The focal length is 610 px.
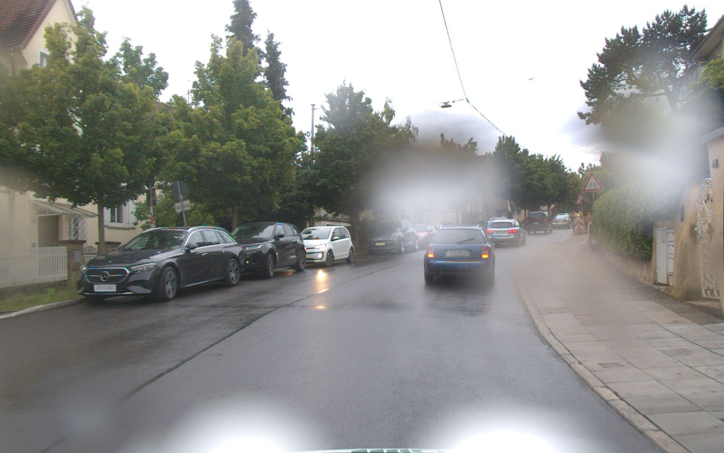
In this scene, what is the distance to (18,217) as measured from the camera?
1997 centimetres

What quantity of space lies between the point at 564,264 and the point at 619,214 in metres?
4.22

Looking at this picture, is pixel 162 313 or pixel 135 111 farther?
pixel 135 111

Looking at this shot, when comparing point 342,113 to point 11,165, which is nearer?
point 11,165

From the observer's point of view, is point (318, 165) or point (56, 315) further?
point (318, 165)

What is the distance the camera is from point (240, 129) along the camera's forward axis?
20971 mm

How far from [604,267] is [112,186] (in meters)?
13.0

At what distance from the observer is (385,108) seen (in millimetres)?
49083

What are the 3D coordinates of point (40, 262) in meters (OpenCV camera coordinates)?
(-9.61, 1.10, 17.87)

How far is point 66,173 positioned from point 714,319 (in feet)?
47.0

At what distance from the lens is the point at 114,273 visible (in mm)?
12044

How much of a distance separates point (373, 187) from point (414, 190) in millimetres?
24433

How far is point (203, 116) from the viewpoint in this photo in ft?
71.8

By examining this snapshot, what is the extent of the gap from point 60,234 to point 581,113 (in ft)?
127

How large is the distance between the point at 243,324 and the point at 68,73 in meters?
8.04

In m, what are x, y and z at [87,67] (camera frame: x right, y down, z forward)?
(-6.37, -3.36, 13.82)

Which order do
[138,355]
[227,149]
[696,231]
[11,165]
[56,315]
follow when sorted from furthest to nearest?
[227,149], [11,165], [56,315], [696,231], [138,355]

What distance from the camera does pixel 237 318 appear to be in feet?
32.3

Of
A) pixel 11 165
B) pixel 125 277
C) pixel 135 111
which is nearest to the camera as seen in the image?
pixel 125 277

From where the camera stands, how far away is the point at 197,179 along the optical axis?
20.5m

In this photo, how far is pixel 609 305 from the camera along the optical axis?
10.4 m

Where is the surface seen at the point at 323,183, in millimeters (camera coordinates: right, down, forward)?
(-2262, -1925, 31093)

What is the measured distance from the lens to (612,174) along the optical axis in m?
24.4
